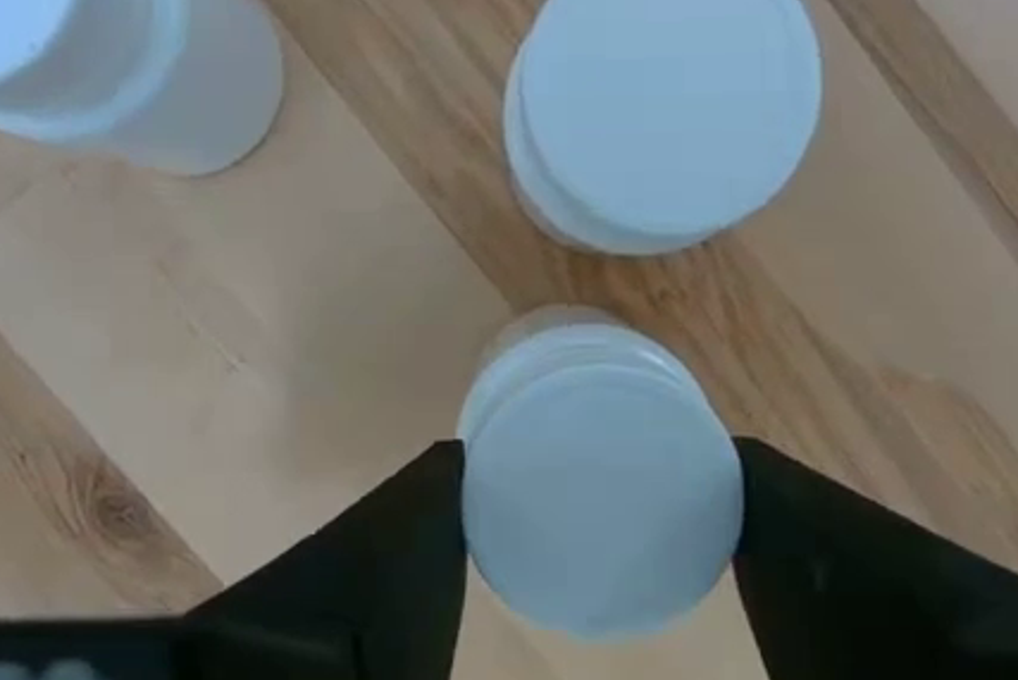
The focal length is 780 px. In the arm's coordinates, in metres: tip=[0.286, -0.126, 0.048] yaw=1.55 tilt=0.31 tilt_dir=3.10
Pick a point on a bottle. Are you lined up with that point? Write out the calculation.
Bottle: pixel (601, 490)
Where the gripper would land: (606, 475)
Offset right in the image ≈ -0.002 m
Offset up in the image ≈ 0.002 m
Image right, in the arm's axes = (cos(yaw), sin(yaw)) = (cos(1.55), sin(1.55)) = (0.021, 1.000)
Image up, in the arm's axes = (-sin(yaw), cos(yaw)) = (-1.000, 0.021)
Move = offset right · image right + offset up · image up = -0.002 · (0.021, 1.000) + 0.002 · (-1.000, 0.021) = (-0.002, -0.002) m
Goal = tip + move = (0.286, -0.126) + (-0.002, -0.002) = (0.284, -0.128) m
Distance to move = √((-0.002)² + (-0.002)²) = 0.003 m
Lined up (within 0.02 m)? 0.003 < 0.02, so yes
